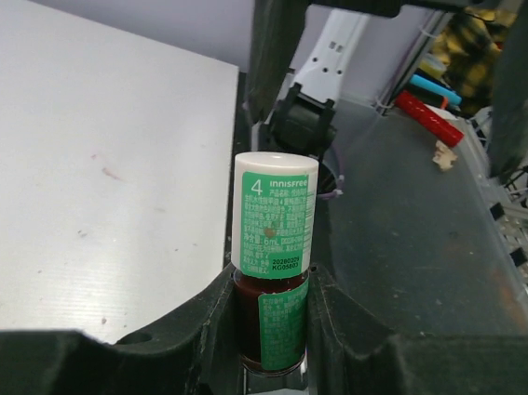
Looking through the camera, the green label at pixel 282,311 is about 10.8 centimeters away.
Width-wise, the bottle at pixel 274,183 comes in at 2.2 centimeters.
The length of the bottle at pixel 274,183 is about 7.1 centimeters.
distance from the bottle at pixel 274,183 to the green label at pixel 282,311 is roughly 3.9 centimeters
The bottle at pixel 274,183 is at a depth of 9.2 centimeters.
